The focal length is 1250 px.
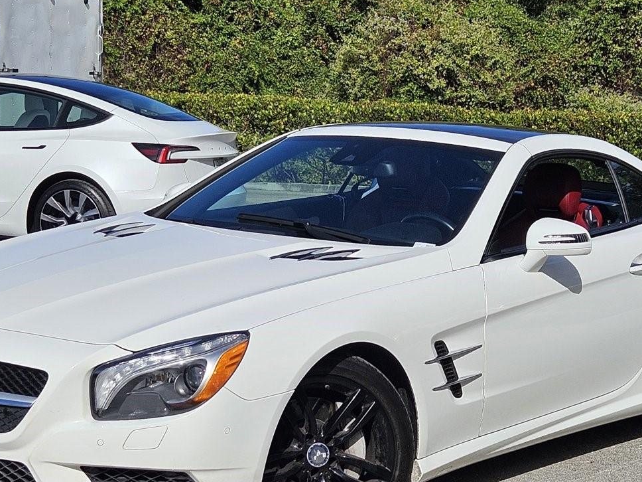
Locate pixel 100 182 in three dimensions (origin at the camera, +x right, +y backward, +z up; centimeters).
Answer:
(-182, -1026, 48)

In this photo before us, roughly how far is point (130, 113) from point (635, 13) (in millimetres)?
15061

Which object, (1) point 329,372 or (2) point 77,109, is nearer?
(1) point 329,372

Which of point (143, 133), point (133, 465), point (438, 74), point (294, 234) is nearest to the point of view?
point (133, 465)

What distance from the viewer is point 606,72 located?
23.3 metres

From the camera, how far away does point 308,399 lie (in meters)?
4.10

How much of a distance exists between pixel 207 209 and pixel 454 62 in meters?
15.0

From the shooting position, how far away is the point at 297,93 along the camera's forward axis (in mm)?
28030

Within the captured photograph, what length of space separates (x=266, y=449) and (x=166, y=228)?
164cm

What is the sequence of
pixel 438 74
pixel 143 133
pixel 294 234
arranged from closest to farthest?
pixel 294 234 → pixel 143 133 → pixel 438 74

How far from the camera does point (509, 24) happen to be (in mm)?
31764

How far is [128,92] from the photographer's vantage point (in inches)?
453

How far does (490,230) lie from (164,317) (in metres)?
1.55

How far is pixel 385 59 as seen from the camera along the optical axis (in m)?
20.6

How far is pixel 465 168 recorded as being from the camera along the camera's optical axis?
17.4 feet

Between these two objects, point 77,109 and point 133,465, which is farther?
point 77,109

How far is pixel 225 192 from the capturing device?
227 inches

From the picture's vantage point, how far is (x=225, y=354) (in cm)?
386

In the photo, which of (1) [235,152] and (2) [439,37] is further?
(2) [439,37]

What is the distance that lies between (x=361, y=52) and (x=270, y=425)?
57.0ft

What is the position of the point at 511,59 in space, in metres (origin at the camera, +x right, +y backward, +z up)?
(3.17, -20.92, 3.02)

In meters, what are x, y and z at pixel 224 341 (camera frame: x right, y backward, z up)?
(-0.30, -3.89, -0.31)

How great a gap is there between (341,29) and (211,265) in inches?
1022
